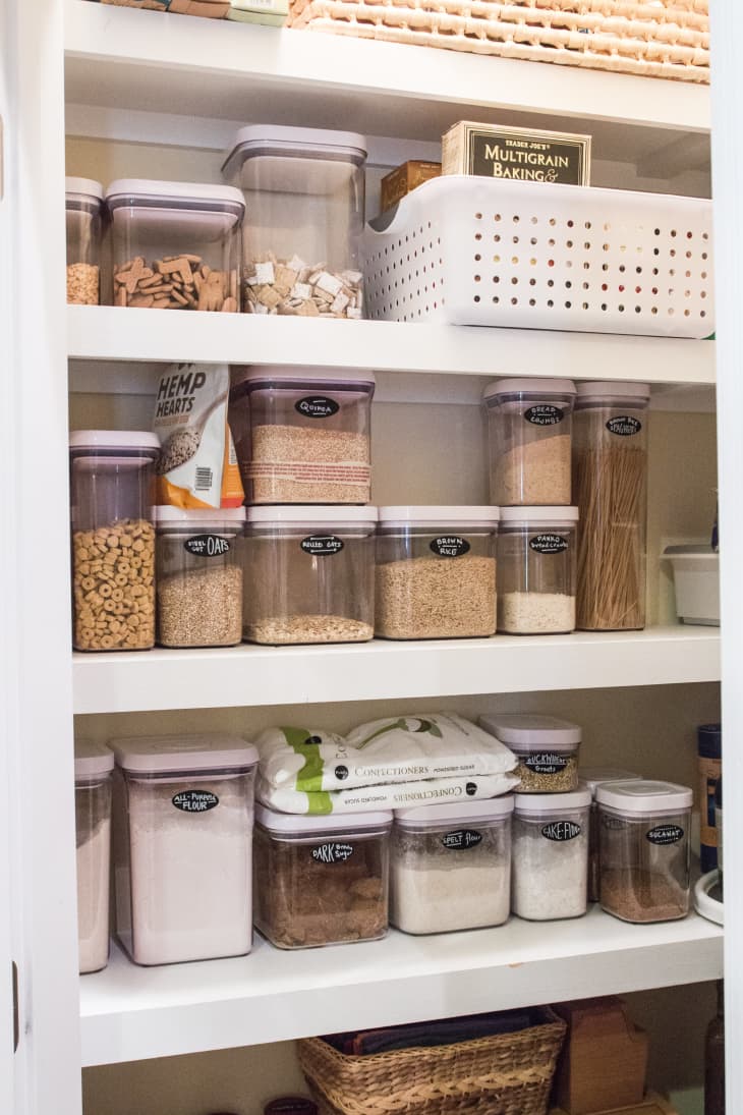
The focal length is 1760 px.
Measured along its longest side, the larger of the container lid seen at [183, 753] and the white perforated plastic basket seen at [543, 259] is the white perforated plastic basket.
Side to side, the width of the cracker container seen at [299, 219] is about 0.14m.
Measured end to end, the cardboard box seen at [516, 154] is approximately 0.18m.
